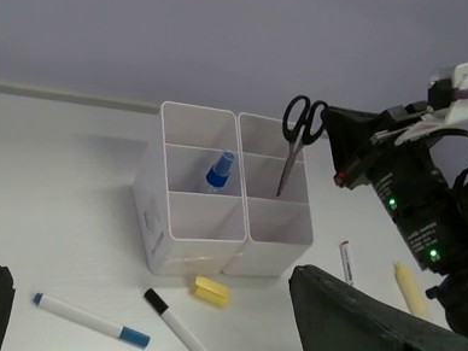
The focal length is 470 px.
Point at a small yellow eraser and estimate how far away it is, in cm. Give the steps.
Position in the image: (206, 288)
Opposite edges: (194, 284), (229, 298)
Size in the image = sqrt((229 - 194)**2 + (298 - 284)**2) = 38 px
True size ~ 4.2 cm
Depth = focal length * true size / size in the image = 470 * 4.2 / 38 = 51.9 cm
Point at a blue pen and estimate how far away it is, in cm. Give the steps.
Position in the image: (51, 305)
Opposite edges: (33, 298), (147, 343)
Size in the image = sqrt((147 - 33)**2 + (343 - 298)**2) = 123 px
True size ~ 12.0 cm
Depth = focal length * true size / size in the image = 470 * 12.0 / 123 = 45.9 cm
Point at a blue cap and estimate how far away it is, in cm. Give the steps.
Position in the image: (217, 176)
Opposite edges: (212, 184), (232, 153)
Size in the image = sqrt((232 - 212)**2 + (184 - 153)**2) = 37 px
True size ~ 4.1 cm
Depth = focal length * true size / size in the image = 470 * 4.1 / 37 = 52.1 cm
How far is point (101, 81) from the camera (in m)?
0.724
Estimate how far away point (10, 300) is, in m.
0.150
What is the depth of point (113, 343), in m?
0.464
